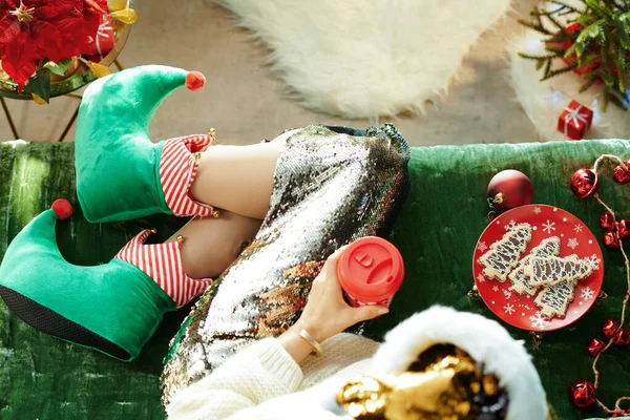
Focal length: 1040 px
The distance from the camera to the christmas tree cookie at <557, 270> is 1.68m.
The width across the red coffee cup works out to 0.09m.
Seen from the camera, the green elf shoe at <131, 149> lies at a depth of 1.68m.
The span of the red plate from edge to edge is 0.21m.
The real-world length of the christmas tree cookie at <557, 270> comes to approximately 0.11m.
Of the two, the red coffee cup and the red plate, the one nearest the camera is the red coffee cup.
